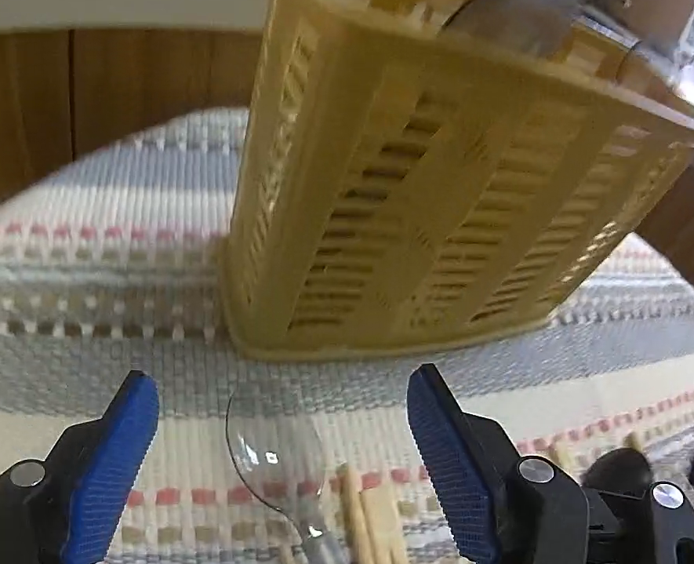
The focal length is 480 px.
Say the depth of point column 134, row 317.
~18.8 cm
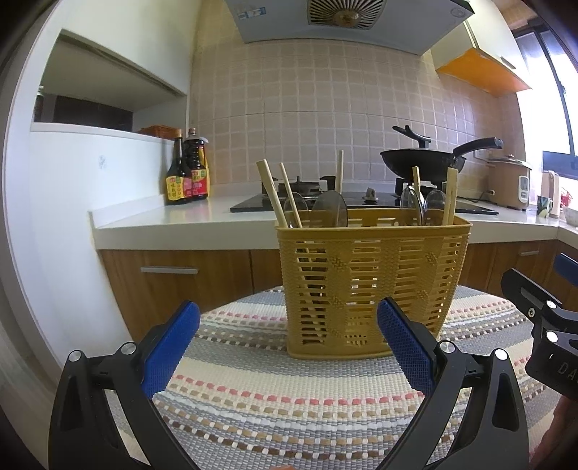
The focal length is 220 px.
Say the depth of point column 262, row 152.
~88.5 cm
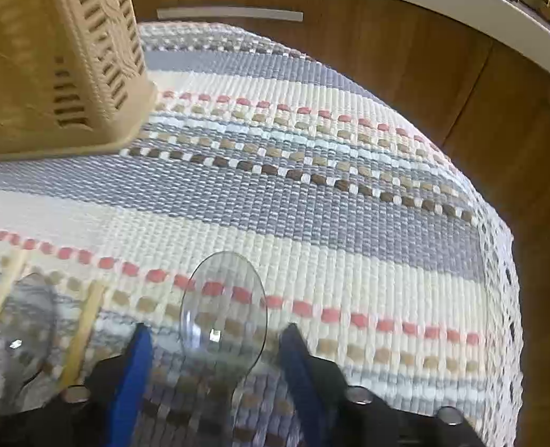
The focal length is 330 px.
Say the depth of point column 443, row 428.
~6.2 cm
